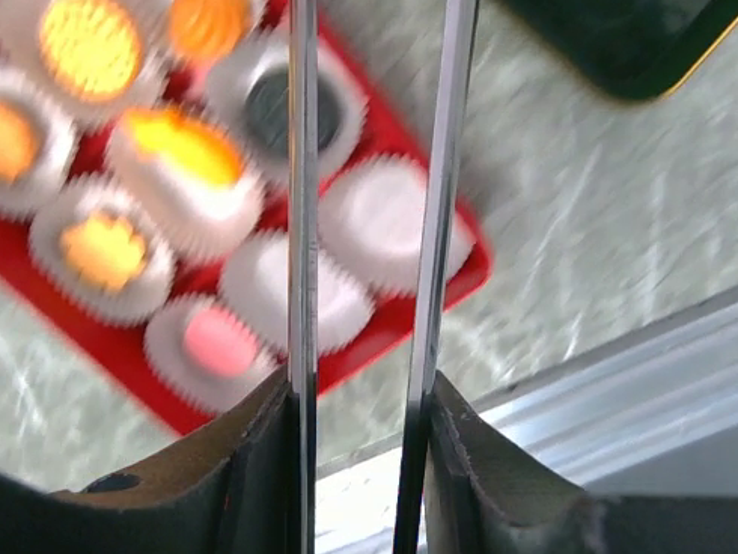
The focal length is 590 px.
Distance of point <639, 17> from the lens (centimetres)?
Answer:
It's 29.0 cm away.
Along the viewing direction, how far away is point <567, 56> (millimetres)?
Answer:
Depth: 296 mm.
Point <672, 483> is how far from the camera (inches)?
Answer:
Estimated at 15.8 in.
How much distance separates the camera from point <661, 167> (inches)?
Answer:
I'd estimate 12.6 in.
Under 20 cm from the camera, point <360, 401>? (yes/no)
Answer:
no
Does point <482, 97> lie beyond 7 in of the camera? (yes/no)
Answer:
yes
